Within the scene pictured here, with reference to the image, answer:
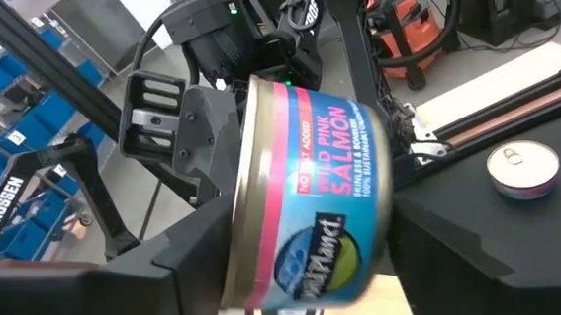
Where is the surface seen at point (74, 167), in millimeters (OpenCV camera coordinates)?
(-426, 20, 662)

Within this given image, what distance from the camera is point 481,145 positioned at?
56.2 centimetres

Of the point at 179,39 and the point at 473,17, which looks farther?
the point at 473,17

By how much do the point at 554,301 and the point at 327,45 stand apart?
3.390 meters

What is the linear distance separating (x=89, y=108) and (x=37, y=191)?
3595 mm

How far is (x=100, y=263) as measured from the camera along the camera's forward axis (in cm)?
277.9

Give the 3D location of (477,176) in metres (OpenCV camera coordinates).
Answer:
(0.334, 0.032, 0.537)

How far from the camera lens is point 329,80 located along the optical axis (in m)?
2.723

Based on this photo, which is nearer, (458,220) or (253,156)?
(253,156)

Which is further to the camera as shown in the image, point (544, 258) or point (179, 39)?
point (544, 258)

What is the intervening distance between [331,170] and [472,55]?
2414mm

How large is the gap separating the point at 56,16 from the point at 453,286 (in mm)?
5415

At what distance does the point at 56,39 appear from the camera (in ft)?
13.289

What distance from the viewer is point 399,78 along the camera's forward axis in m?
2.250

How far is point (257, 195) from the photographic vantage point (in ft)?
0.276

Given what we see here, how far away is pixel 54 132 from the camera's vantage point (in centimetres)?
337.6

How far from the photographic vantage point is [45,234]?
3.136 meters
